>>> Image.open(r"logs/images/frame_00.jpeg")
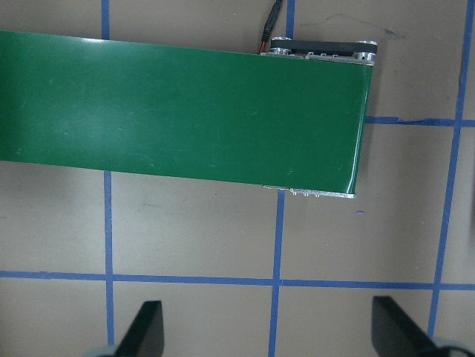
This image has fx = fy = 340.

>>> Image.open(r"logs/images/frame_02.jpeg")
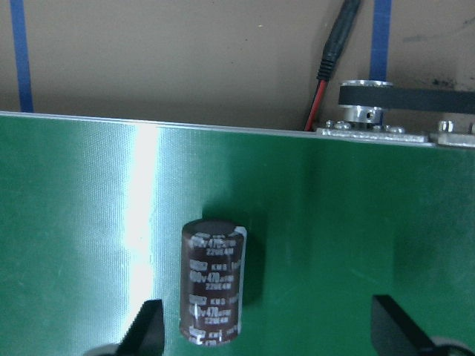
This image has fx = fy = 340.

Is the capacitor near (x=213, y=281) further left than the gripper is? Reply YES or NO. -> YES.
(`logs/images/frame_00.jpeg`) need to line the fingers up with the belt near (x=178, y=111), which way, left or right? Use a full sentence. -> To line up with the belt near (x=178, y=111), the gripper must shift left.
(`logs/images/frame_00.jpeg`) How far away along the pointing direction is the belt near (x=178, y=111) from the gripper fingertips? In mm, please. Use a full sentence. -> The forward distance from the fingertips along the tool axis to the belt near (x=178, y=111) is 254 millimetres.
